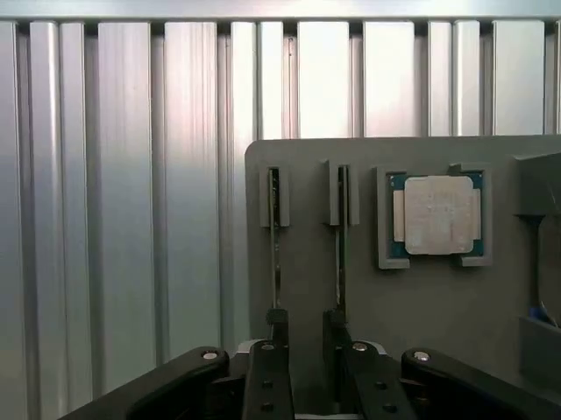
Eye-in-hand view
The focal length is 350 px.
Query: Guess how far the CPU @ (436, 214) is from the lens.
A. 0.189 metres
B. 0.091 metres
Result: A. 0.189 metres
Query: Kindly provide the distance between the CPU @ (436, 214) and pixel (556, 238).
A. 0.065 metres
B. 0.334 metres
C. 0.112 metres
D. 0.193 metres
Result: A. 0.065 metres
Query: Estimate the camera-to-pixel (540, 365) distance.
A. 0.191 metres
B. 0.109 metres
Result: A. 0.191 metres
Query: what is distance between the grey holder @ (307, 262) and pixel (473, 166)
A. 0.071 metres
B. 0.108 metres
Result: B. 0.108 metres
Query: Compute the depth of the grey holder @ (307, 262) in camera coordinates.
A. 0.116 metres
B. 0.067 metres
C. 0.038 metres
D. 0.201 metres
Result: D. 0.201 metres
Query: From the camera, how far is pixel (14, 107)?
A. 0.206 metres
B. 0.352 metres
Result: A. 0.206 metres
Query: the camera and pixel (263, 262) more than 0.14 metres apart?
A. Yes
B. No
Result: A. Yes
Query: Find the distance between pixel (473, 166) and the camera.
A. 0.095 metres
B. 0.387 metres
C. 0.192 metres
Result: C. 0.192 metres
